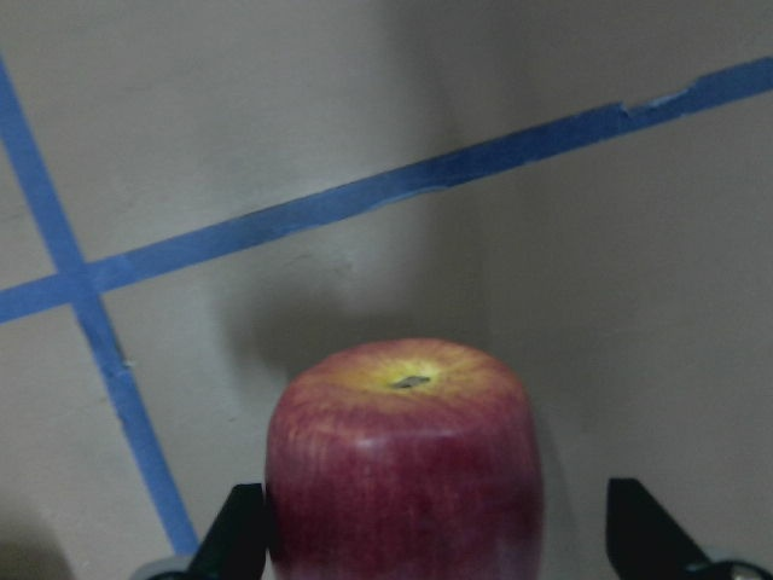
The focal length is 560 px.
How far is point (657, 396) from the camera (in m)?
0.186
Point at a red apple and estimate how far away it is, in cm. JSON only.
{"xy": [404, 459], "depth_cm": 12.7}
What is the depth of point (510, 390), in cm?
16.0
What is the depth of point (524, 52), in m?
0.163
